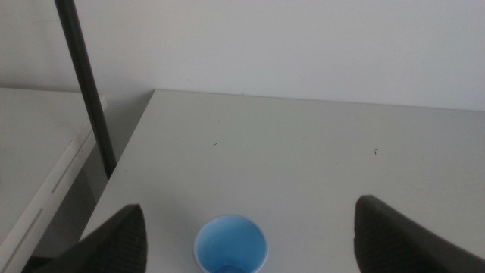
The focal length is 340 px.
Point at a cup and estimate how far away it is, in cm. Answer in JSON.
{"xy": [229, 243], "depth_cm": 37.0}
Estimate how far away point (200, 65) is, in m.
0.635
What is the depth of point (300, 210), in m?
0.457
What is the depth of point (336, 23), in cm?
56.6
